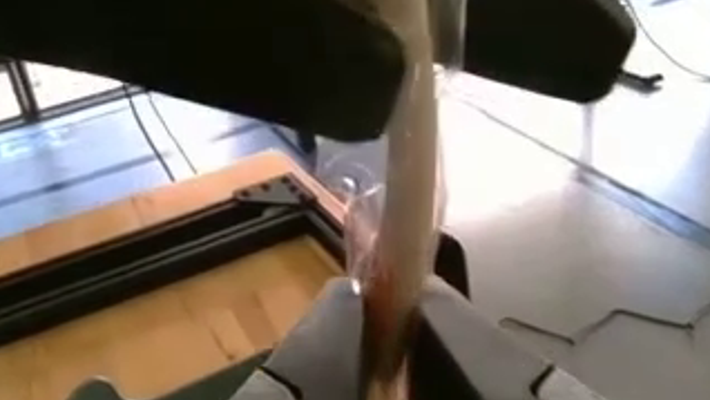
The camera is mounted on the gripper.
Depth to point 586,231, please. In cm, please.
214
Depth to point 612,309, please. In cm, please.
182
Depth to point 382,354, please. In cm, please.
9
Depth to point 378,307, please. In cm, please.
9
Depth to point 635,92, please. In cm, please.
296
Depth to point 434,378, please. In cm, please.
8
